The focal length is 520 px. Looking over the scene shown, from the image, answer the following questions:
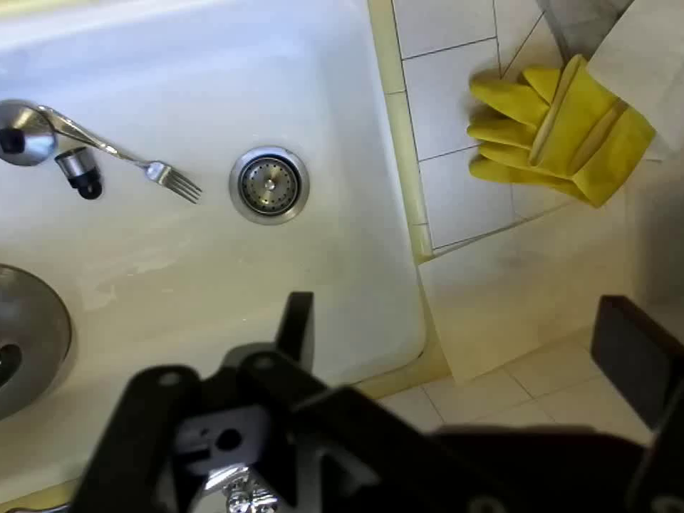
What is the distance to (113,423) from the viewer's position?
0.096 metres

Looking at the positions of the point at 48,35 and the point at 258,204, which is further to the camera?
the point at 258,204

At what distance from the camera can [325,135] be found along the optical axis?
28.49 inches

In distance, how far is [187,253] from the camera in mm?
736

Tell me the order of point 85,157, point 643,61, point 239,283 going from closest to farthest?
1. point 643,61
2. point 85,157
3. point 239,283

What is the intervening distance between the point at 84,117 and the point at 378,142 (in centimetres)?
36.3

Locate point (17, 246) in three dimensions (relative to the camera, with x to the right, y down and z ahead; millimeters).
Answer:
(-419, -13, 685)

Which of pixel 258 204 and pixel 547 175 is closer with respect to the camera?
pixel 547 175

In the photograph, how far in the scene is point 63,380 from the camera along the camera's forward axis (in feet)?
2.493

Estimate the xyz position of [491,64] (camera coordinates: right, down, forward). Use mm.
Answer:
(163, -209, 566)

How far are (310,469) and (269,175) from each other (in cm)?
65.8

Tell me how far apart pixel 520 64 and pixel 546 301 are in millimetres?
311

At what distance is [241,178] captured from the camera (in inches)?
28.38

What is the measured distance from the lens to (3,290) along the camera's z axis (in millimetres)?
653

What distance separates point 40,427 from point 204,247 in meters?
0.363

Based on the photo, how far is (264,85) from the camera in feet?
2.240

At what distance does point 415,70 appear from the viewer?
551 mm

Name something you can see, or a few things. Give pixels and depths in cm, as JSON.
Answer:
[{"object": "perforated round steel plug", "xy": [269, 183], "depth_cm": 73.3}]
